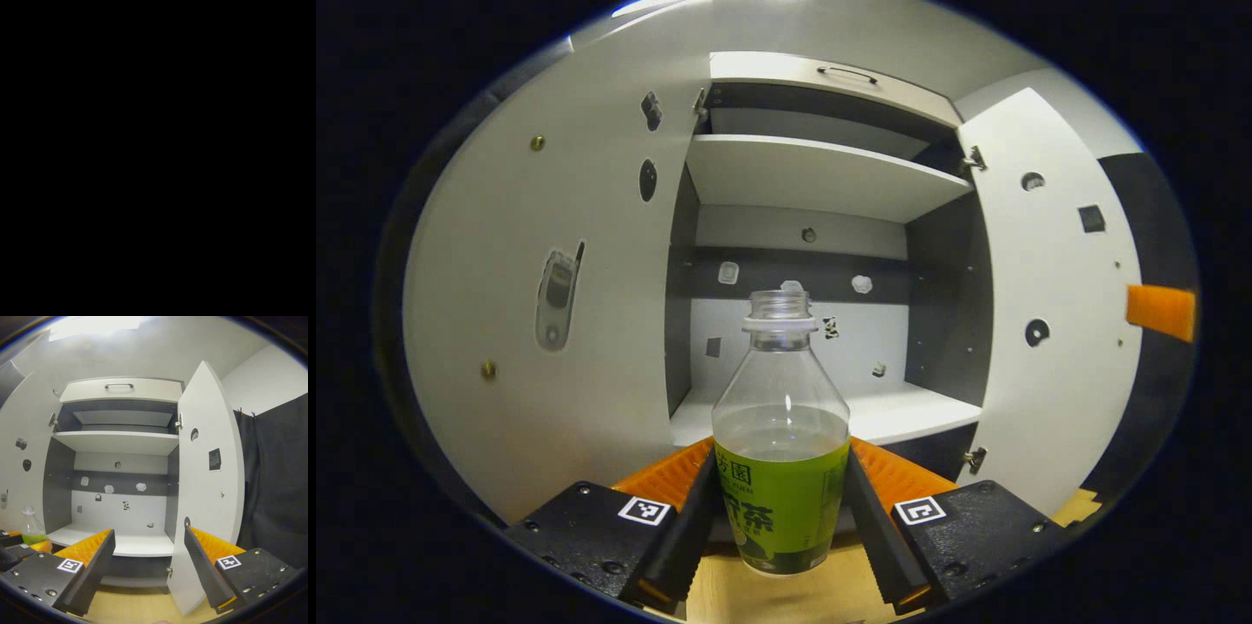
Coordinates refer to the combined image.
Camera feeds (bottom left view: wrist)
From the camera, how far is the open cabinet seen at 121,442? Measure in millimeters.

530 millimeters.

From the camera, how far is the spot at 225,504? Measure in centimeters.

20 centimeters.

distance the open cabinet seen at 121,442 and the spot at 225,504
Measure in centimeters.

46 centimeters.

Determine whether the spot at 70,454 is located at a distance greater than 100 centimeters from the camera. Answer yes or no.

No.

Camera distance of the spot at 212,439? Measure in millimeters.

252 millimeters.

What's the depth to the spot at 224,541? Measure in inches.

4 inches.

